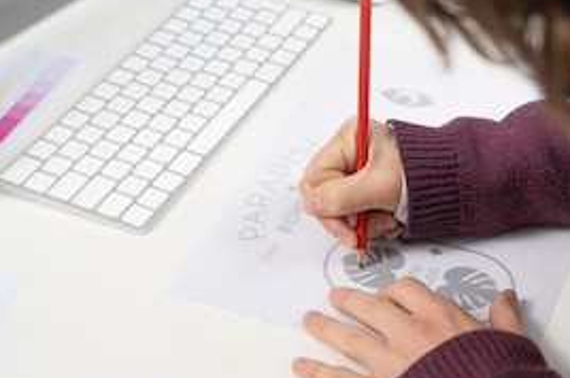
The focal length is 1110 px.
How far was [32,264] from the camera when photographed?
2.29 ft

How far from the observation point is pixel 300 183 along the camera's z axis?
722mm

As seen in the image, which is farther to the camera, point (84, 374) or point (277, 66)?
point (277, 66)

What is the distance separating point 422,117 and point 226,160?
141 mm

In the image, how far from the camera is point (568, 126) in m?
0.46

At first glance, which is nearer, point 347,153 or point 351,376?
point 351,376

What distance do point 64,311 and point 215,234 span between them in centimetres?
10

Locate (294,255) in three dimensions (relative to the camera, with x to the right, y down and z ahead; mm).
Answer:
(6, 41, 686)

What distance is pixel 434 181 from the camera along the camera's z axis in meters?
0.68

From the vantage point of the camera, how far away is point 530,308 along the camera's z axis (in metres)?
0.64

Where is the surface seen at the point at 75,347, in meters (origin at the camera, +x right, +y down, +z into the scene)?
(-0.12, 0.09, 0.64)

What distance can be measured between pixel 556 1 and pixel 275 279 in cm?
31

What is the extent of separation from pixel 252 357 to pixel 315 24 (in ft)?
1.10

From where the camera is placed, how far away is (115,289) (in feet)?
2.21

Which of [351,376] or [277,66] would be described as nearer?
[351,376]

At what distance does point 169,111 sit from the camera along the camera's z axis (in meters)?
0.79

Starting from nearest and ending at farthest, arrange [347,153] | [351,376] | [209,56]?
[351,376], [347,153], [209,56]

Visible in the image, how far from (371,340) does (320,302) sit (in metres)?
0.06

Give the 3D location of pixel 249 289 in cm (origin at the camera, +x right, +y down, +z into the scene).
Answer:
(-2, 6, 67)

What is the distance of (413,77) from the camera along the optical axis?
816mm

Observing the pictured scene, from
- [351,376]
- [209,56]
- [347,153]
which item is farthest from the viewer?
[209,56]

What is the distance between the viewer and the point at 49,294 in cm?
68

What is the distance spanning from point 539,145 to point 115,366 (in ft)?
0.96
